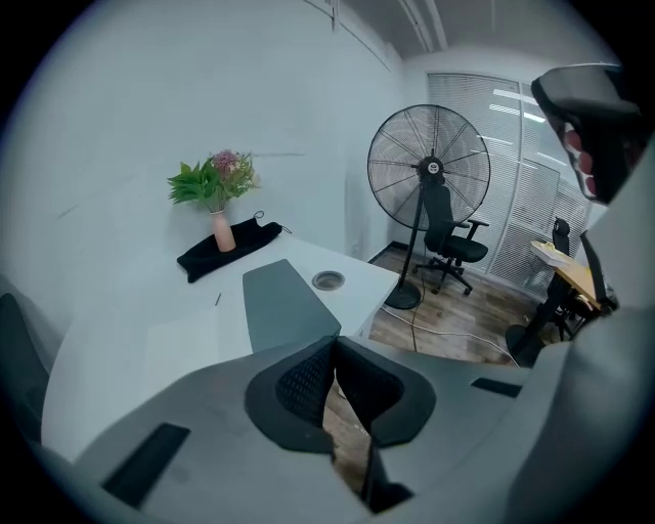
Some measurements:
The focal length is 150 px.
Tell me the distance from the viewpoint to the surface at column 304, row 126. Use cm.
Roughly 60.2 centimeters from the viewpoint.
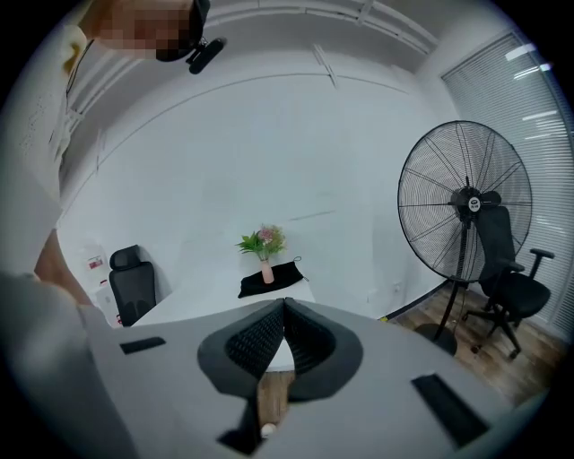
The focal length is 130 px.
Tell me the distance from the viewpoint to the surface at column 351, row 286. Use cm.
Roughly 84.8 centimeters from the viewpoint.
